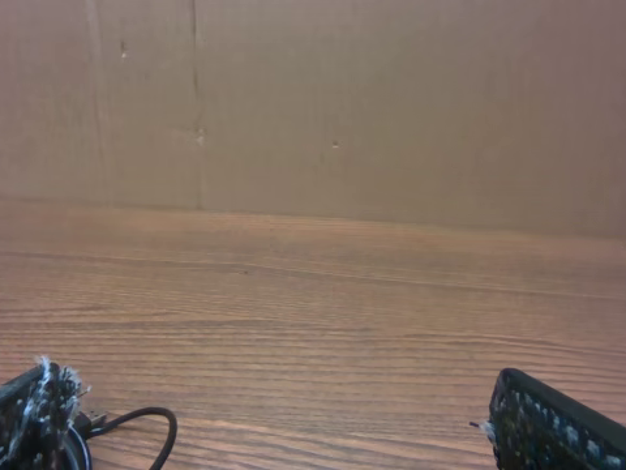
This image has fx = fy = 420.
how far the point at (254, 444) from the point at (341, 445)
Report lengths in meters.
Close to 0.059 meters.
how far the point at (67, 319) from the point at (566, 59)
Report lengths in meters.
Close to 0.654 meters.
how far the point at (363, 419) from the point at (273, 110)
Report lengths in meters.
Close to 0.420 meters.
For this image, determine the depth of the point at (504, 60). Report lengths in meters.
The point at (504, 60) sits about 0.553 meters away.
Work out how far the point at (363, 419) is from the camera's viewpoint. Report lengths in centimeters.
31.5 centimeters, roughly.
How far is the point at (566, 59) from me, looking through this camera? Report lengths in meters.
I'd say 0.551 meters.
